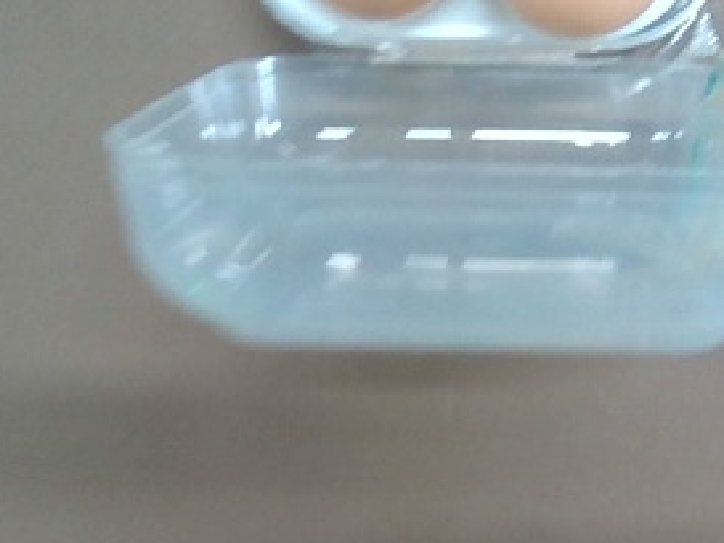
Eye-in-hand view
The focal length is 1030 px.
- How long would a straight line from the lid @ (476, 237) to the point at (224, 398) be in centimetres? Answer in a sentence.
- It comes to 12.1 centimeters.
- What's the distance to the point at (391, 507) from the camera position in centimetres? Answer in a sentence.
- It's roughly 26.8 centimeters from the lens.
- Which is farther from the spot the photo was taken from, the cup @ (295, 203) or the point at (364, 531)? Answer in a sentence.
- I don't see the cup anywhere in the frame.
